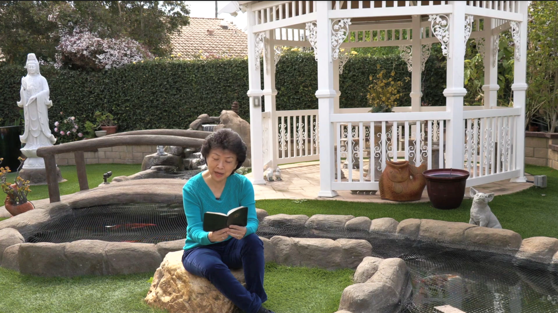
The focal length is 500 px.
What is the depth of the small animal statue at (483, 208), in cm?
439.1
